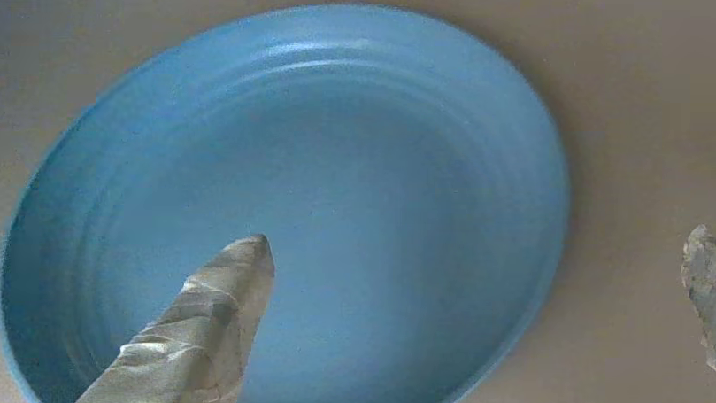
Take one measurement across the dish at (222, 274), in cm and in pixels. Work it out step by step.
Physical size ≈ 20.2 cm
Edges: (16, 378), (548, 112)
Size in pixels = √((548 - 16)² + (378 - 112)²) = 595 px
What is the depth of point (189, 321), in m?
0.095
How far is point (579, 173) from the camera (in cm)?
22.6
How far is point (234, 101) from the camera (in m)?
0.261
